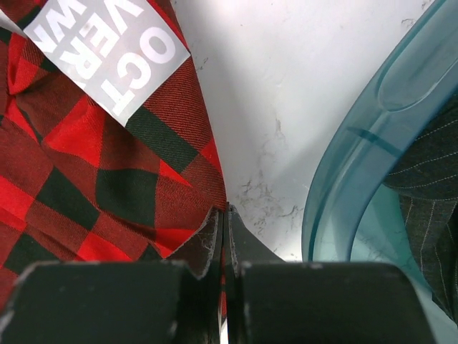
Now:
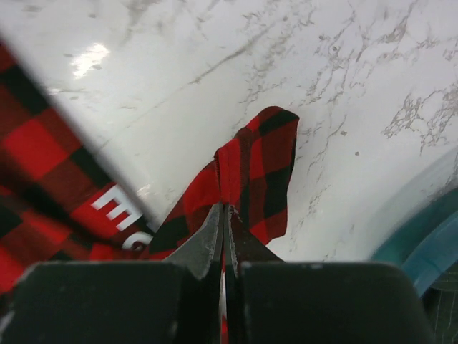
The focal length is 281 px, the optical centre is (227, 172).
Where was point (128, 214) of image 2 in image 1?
out of view
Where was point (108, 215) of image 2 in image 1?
out of view
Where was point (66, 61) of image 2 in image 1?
out of view
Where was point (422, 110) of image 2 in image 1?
out of view
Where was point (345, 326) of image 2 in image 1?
on the gripper
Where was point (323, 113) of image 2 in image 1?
out of view
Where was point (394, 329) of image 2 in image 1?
on the gripper
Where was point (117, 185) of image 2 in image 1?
out of view
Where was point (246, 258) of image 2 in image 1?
on the gripper
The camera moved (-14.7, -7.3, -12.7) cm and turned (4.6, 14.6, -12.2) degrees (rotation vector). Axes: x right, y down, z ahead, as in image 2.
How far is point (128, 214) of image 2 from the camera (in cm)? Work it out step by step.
Match in image 1: out of view, so can't triangulate
Depth ≈ 24.9 cm
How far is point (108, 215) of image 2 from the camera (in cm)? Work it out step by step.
Match in image 1: out of view, so can't triangulate
Depth ≈ 24.5 cm
